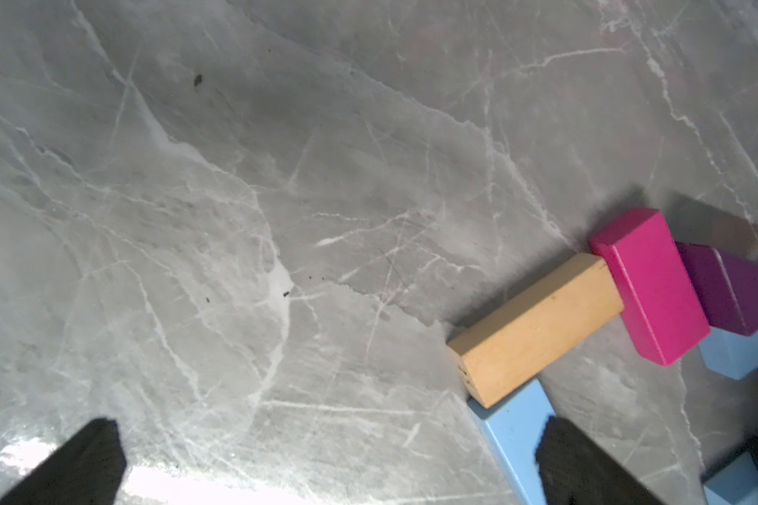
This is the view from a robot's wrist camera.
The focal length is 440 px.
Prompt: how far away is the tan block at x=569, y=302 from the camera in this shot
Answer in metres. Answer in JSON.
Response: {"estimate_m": 0.185}

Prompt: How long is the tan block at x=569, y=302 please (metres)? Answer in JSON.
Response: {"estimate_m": 0.077}

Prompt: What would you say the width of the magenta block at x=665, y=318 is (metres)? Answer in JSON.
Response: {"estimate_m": 0.031}

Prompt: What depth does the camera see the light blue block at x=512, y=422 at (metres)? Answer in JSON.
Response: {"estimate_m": 0.179}

